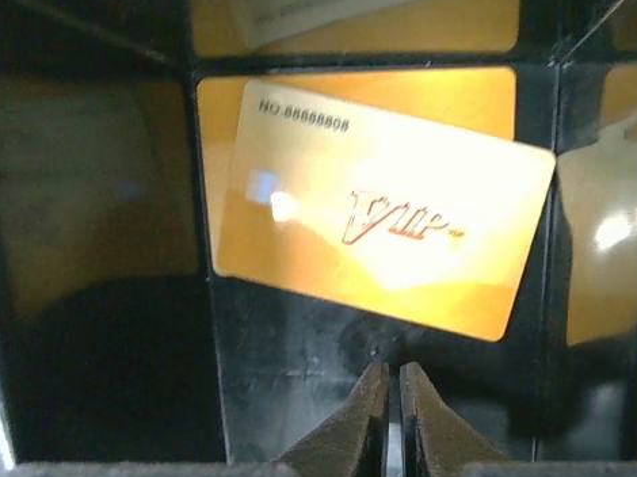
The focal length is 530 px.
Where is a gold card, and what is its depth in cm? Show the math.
Position in the image: (363, 208)
Edge pixels: (230, 174), (528, 248)
Size in the image = √((528 − 230)² + (248 − 174)²) = 307 px
Actual size ≈ 8.7 cm
Depth = focal length × actual size / size in the image = 530 × 8.7 / 307 = 15.0 cm
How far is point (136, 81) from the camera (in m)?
0.12
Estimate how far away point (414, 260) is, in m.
0.15
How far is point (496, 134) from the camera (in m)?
0.14
